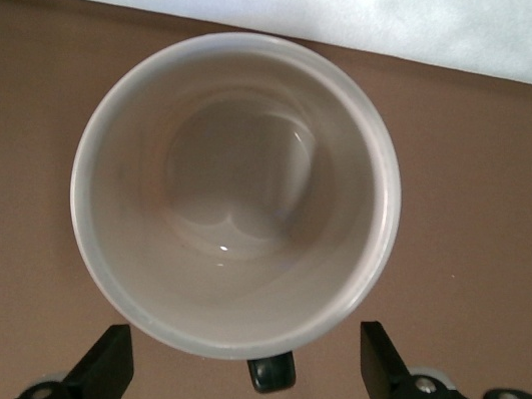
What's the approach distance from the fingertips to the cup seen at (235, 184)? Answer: 4 cm.
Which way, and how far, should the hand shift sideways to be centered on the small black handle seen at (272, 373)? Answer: 1 cm right.
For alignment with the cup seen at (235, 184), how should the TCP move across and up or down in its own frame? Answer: 1 cm left, 6 cm up.
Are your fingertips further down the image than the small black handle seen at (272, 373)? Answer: No.
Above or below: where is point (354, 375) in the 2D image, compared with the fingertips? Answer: Below.
